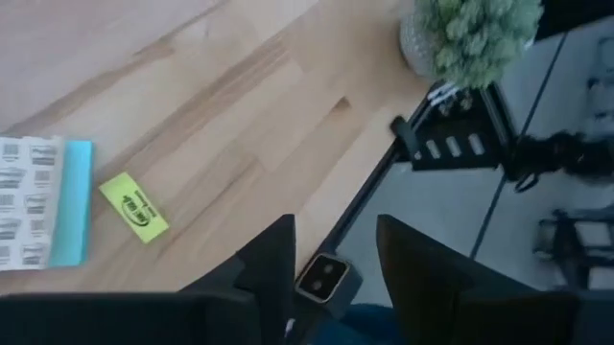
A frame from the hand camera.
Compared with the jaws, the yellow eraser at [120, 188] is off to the left.
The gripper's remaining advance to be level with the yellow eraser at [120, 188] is 9.7 centimeters.
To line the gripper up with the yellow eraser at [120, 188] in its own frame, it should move 13.9 centimeters to the left and 2.5 centimeters down.
